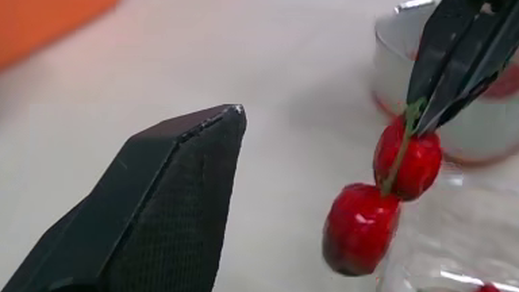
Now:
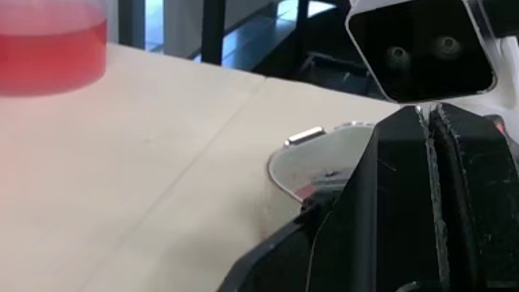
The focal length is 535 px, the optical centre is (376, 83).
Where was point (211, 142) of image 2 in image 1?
[335, 15]
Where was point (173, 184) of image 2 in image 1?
[300, 46]
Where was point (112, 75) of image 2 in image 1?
out of view
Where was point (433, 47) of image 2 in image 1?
moved
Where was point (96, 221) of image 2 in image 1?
[236, 70]
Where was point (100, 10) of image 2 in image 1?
out of view
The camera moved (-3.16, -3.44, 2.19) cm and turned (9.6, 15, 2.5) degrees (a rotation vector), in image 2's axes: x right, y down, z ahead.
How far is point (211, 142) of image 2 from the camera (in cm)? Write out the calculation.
Same point in image 1: (335, 15)
Lens distortion: small
Without the rotation = (335, 15) rotated by (-9.6, -15, -2.5) degrees = (187, 109)
Disparity in y = 109 - 142 = -33 px
Pixels from centre = 109 - 83 = 26 px
Depth = (focal length × move down - pixels from centre × move ahead) / disparity = (535 × (-3.44) - 26 × 2.19) / (-33) = (-1840.4 - 56.94) / (-33) = -1897.34 / (-33) = 57.5 cm
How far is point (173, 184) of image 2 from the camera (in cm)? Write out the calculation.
Same point in image 1: (300, 46)
Lens distortion: small
Without the rotation = (300, 46) rotated by (-9.6, -15, -2.5) degrees = (148, 144)
Disparity in y = 144 - 184 = -40 px
Pixels from centre = 144 - 83 = 61 px
Depth = (focal length × move down - pixels from centre × move ahead) / disparity = (535 × (-3.44) - 61 × 2.19) / (-40) = (-1840.4 - 133.59) / (-40) = -1973.99 / (-40) = 49.3 cm
